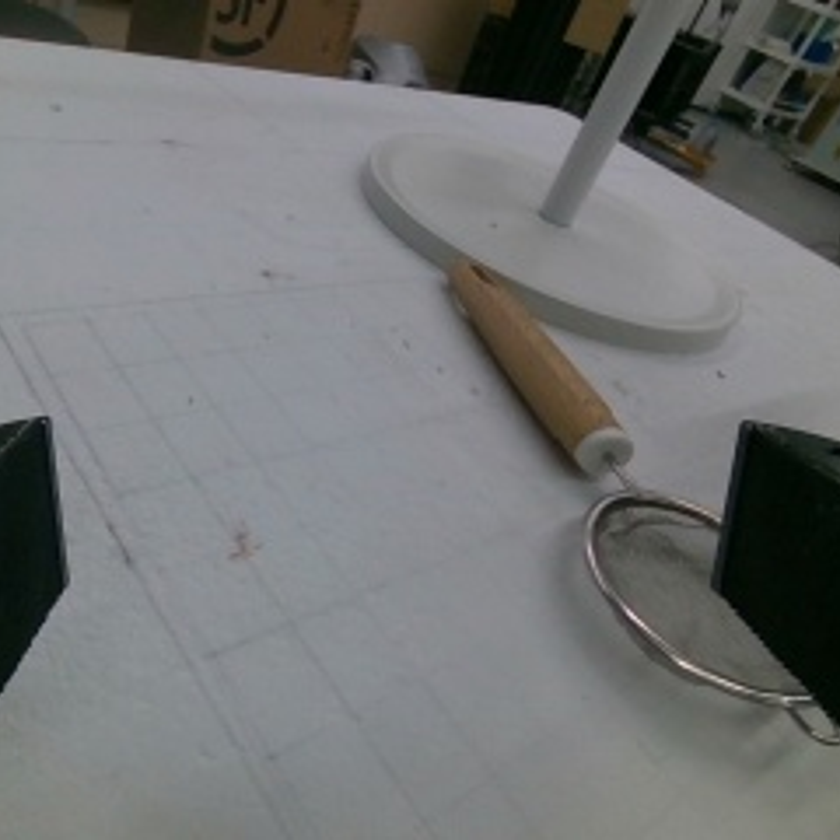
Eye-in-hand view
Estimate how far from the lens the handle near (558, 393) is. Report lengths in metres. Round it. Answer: 0.25
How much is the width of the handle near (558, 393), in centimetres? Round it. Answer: 2
